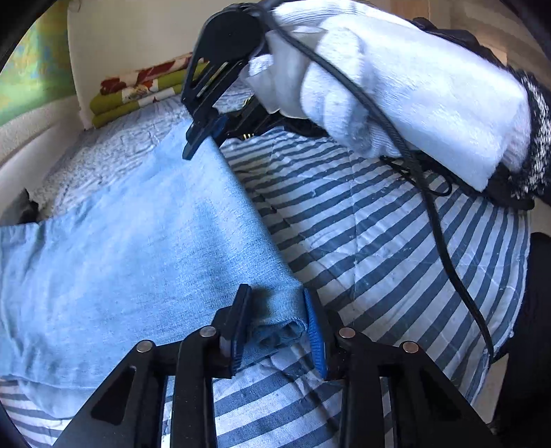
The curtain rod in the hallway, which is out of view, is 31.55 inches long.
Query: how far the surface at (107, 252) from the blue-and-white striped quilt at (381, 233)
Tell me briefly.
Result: roughly 23.2 centimeters
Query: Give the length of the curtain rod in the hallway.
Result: The curtain rod in the hallway is 31.55 inches long.
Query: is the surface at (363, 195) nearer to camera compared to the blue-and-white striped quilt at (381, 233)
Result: nope
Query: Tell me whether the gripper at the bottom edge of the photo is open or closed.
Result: The gripper is open, with a gap between its fingertips.
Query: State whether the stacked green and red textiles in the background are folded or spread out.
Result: Folded
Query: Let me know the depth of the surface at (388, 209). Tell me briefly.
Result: 17.3 centimeters or so.
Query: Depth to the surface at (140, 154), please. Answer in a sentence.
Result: It's 30.1 centimeters away.
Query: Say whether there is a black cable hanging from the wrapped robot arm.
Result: Yes, a black cable hangs from the wrapped arm.
